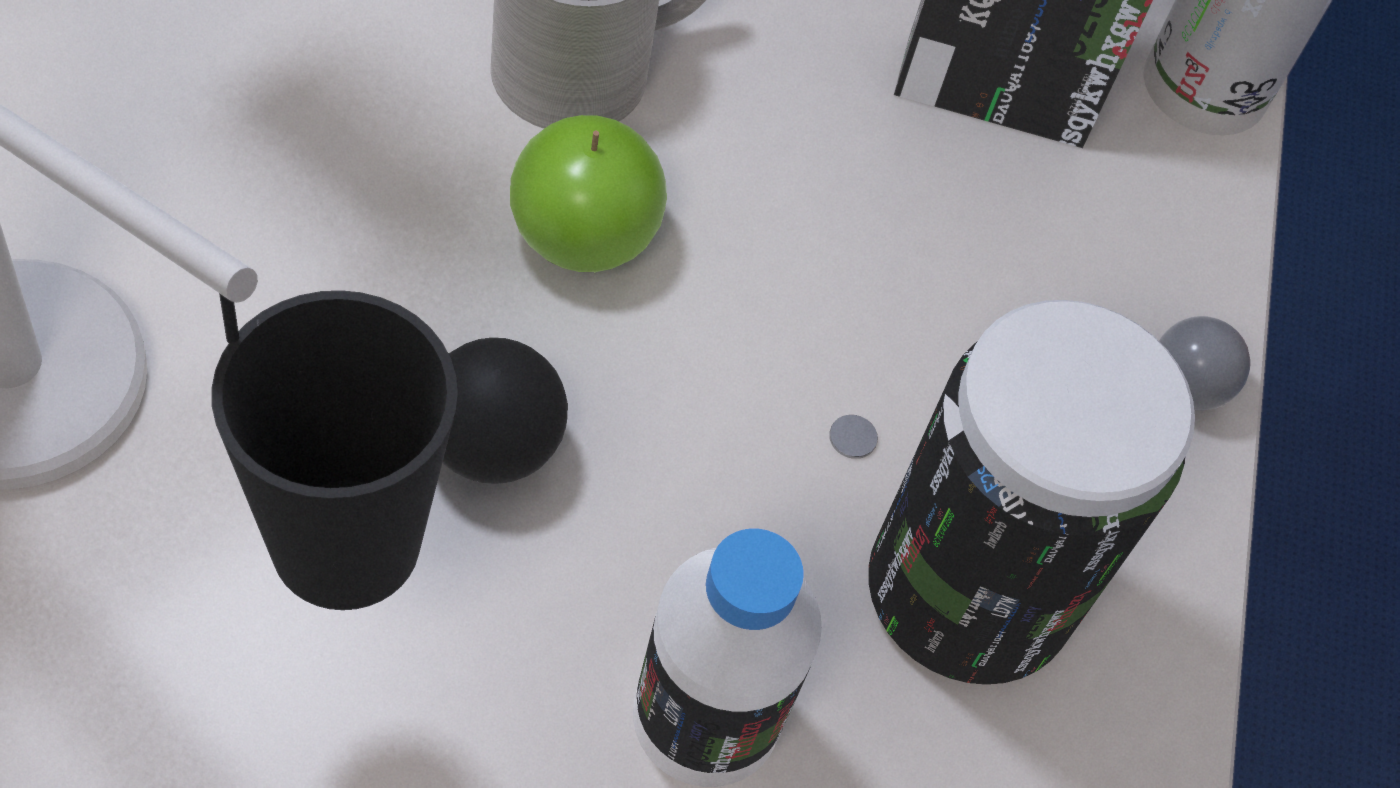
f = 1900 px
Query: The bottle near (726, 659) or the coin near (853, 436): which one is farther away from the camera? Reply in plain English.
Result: The coin is the farther one.
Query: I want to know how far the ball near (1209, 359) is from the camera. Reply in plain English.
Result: I'd say 0.784 m.
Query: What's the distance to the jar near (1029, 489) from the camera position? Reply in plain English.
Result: It's about 0.613 m away.
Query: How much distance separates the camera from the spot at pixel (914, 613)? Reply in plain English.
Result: I'd estimate 0.708 m.
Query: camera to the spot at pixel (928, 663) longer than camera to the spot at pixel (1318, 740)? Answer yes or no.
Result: no
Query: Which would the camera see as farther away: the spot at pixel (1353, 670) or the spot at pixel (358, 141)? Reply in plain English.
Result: The spot at pixel (1353, 670) is further.
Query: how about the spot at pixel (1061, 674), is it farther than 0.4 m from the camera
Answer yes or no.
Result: yes
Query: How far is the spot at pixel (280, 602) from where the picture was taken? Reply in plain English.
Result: That's 0.716 m.
